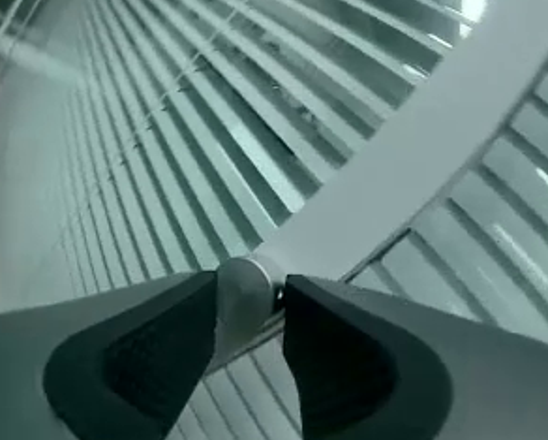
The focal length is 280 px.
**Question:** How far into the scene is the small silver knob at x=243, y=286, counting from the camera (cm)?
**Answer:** It's about 12.5 cm away.

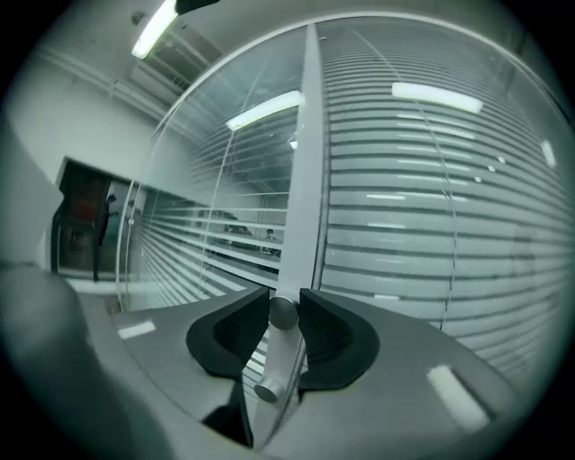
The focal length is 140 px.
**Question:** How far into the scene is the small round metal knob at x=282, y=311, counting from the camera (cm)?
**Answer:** It's about 11.0 cm away.

